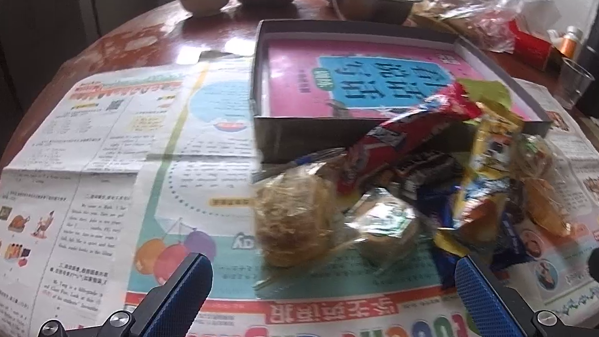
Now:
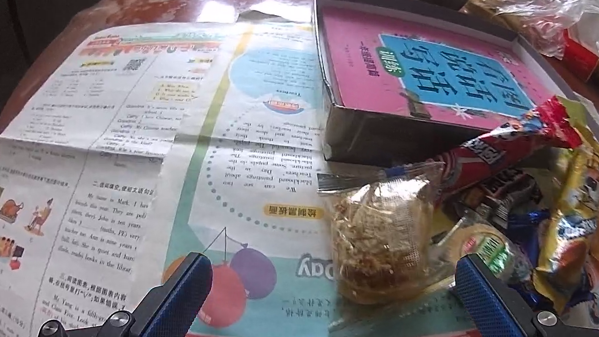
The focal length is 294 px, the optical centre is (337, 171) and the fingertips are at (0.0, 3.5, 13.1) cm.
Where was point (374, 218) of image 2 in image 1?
[281, 194]
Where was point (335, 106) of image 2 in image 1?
[256, 117]
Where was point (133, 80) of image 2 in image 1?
[115, 117]
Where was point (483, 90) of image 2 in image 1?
[413, 91]
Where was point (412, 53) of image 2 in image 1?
[346, 69]
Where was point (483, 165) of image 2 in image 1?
[388, 148]
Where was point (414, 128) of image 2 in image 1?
[323, 126]
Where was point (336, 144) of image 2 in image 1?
[263, 148]
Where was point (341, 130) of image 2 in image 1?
[264, 136]
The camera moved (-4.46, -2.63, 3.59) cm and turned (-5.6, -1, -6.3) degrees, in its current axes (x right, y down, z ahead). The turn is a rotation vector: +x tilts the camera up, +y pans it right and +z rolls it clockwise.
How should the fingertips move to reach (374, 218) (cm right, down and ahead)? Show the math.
In image 1: (281, 194)
Lens distortion: small
Corrected for the turn = (281, 194) rotated by (5.6, 1, 6.3) degrees = (286, 159)
Disparity in x = 286 − 374 = -88 px
Pixels from centre = 286 − 337 = -51 px
Depth = (focal length × move right − pixels from centre × move ahead) / disparity = (294 × (-4.46) − (-51) × 3.59) / (-88) = (-1311.24 − (-183.09)) / (-88) = -1128.15 / (-88) = 12.8 cm
Right of the camera = (x − centre x) × depth / focal length = (374 − 337) × 12.8 / 294 = 1.6 cm
Down from the camera = (y − centre y) × depth / focal length = (218 − 171) × 12.8 / 294 = 2.0 cm
From the fingertips = (right, down, depth) − fingertips = (1.6, 2.0, 12.8) − (0.0, 3.5, 13.1) = (1.6, -1.5, -0.3) cm
Would closing now pinch that exact spot? maybe
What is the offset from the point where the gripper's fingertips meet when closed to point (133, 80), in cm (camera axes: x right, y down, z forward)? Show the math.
In image 1: (115, 117)
Lens distortion: too large to triangulate
Depth by eye ≈ 19.7 cm
Right of the camera ≈ -17.3 cm
Down from the camera ≈ -7.8 cm
From the fingertips = (right, down, depth) − fingertips = (-17.3, -7.8, 19.7) − (0.0, 3.5, 13.1) = (-17.3, -11.3, 6.6) cm
Would closing now pinch that exact spot? no
